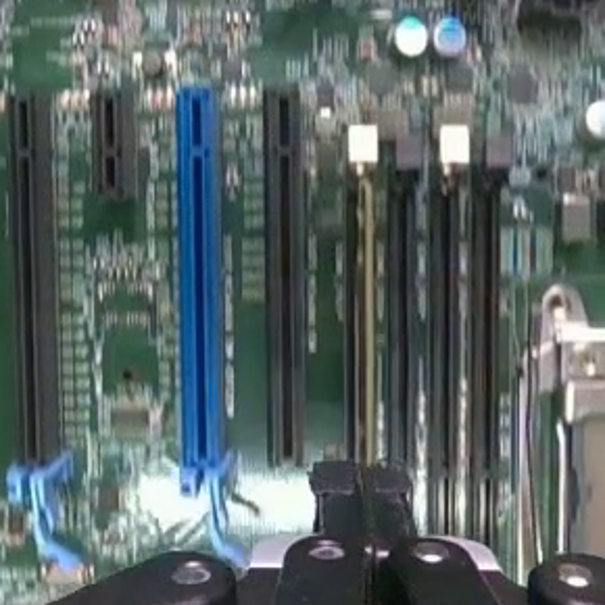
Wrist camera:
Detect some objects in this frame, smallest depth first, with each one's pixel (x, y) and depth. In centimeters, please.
blue capacitor: [449, 38], 19.5 cm
black expansion slot: [115, 147], 19.6 cm
blue expansion slot: [197, 119], 19.8 cm
black expansion slot: [284, 172], 19.8 cm
black memory slot: [487, 188], 19.9 cm
black expansion slot: [445, 197], 20.1 cm
black expansion slot: [32, 222], 20.3 cm
black memory slot: [403, 347], 20.4 cm
black memory slot: [357, 359], 20.5 cm

